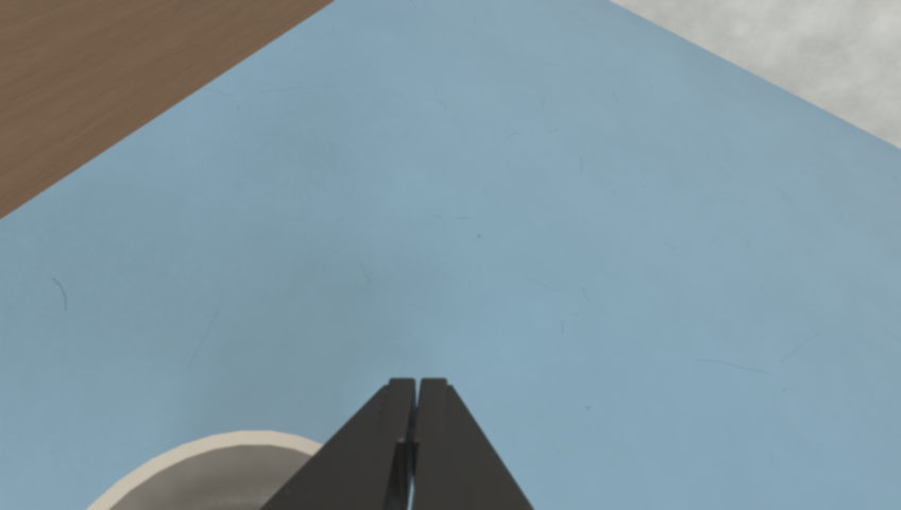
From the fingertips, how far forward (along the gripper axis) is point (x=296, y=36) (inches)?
About 12.3 in.
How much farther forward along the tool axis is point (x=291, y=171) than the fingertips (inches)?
About 7.9 in.
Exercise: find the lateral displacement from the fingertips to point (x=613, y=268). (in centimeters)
Right by 11.1 cm.
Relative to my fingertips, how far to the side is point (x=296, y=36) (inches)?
Left by 4.5 in.
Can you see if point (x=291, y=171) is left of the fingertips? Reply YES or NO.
YES.
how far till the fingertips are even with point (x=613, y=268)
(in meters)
About 0.222 m.
